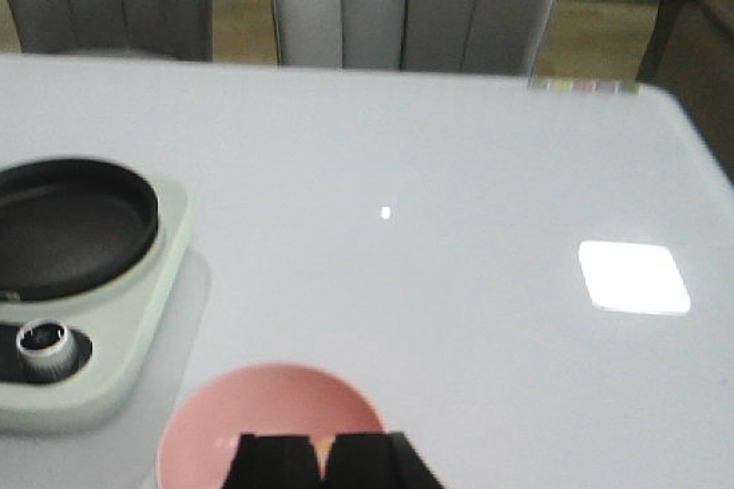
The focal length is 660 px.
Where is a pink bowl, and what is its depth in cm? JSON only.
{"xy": [270, 397], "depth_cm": 43.2}
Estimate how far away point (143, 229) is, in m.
0.520
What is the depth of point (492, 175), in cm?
68.1
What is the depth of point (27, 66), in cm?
85.7
